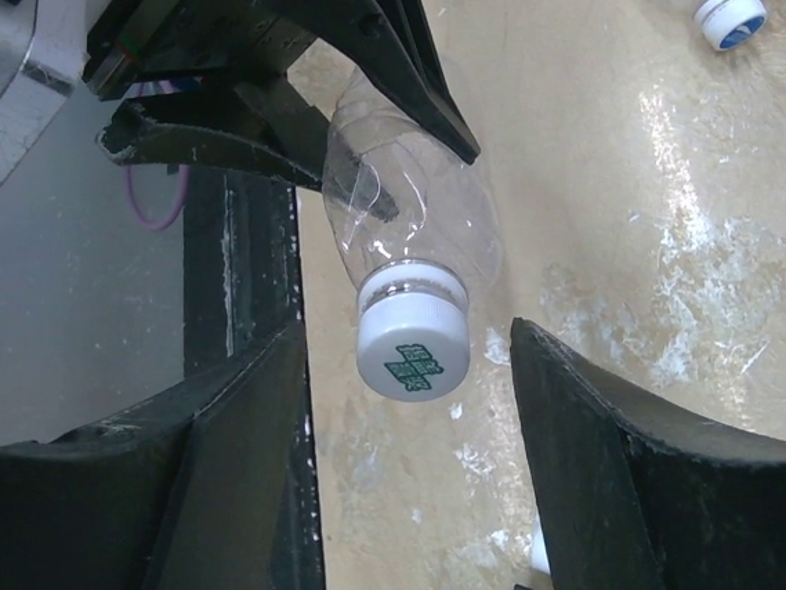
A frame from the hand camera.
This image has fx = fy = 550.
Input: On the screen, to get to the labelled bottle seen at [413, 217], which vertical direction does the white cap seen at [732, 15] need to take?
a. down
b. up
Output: a
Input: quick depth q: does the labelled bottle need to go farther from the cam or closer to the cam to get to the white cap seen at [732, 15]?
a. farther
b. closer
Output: a
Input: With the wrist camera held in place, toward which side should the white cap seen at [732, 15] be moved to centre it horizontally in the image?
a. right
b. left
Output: b
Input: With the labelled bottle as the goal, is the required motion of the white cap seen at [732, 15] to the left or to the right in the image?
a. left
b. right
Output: a
